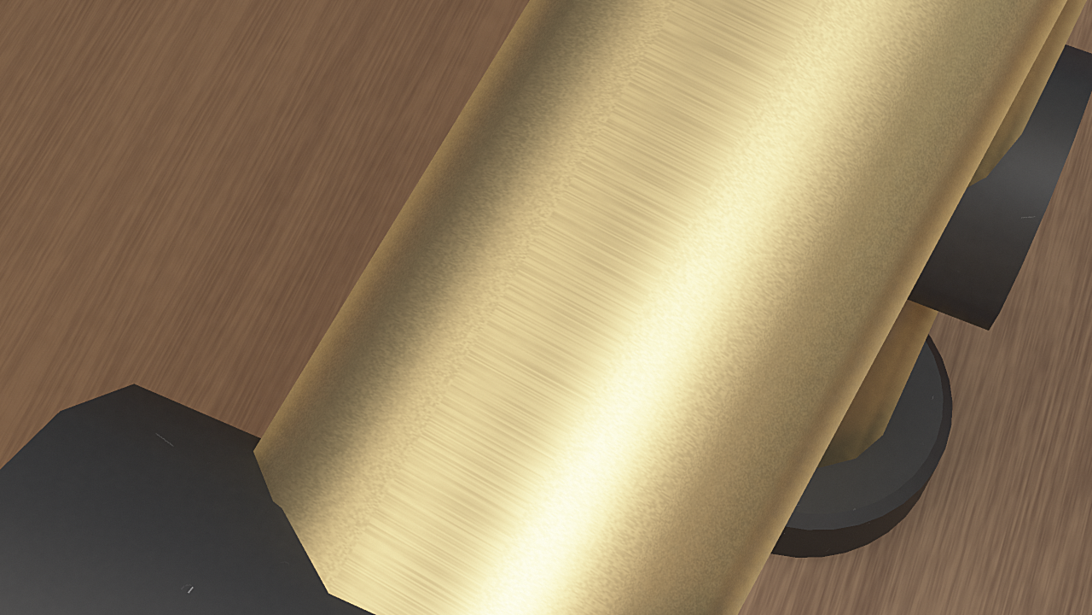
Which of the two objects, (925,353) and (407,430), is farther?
(925,353)

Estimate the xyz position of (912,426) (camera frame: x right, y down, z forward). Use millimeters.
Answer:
(122, 40, 579)

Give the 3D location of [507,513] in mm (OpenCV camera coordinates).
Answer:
(-4, 21, 173)

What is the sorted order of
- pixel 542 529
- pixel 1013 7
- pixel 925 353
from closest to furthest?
1. pixel 542 529
2. pixel 1013 7
3. pixel 925 353

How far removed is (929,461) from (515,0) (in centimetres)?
130.3

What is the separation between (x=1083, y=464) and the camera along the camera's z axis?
2.003 feet

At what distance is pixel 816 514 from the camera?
0.564 meters

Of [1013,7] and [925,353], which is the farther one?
[925,353]

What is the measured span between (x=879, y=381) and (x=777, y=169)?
345mm

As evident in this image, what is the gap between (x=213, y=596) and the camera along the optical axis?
0.169 meters

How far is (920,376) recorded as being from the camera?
1.927ft

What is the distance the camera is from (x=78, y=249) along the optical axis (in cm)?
167.1

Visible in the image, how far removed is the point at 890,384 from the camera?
52.5cm

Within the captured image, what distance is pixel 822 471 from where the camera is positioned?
22.48 inches

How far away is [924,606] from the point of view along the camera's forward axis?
23.08 inches

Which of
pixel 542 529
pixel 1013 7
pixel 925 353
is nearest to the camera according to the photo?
pixel 542 529

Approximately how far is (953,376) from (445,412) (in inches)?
18.76

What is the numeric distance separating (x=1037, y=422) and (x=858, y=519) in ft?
0.308

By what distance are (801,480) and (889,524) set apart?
0.401 metres

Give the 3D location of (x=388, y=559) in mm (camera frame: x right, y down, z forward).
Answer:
(-16, 25, 173)

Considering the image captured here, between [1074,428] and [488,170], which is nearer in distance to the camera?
[488,170]

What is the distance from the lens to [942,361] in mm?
594
